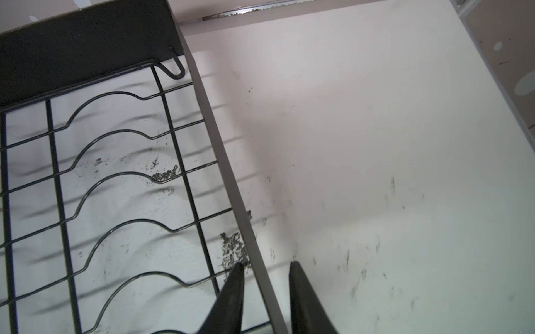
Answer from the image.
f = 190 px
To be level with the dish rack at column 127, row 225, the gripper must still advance 5.4 centimeters.
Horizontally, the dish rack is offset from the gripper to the left.
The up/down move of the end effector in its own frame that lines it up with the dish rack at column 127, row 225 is 2.2 centimeters down.
